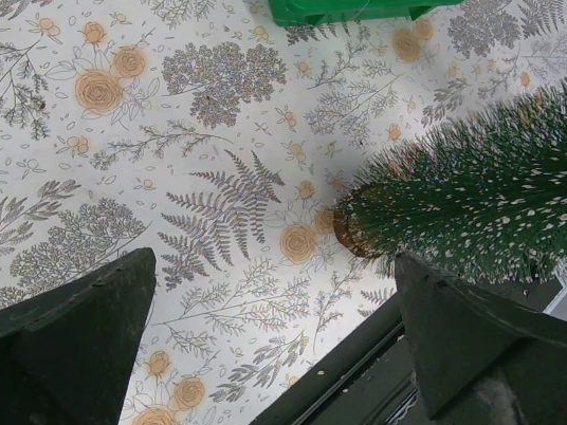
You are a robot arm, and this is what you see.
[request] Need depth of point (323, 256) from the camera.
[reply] 17.3 inches
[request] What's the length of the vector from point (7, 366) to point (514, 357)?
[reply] 3.5 inches
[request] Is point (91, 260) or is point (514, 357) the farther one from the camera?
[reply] point (91, 260)
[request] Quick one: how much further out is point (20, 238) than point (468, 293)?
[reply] 9.1 inches
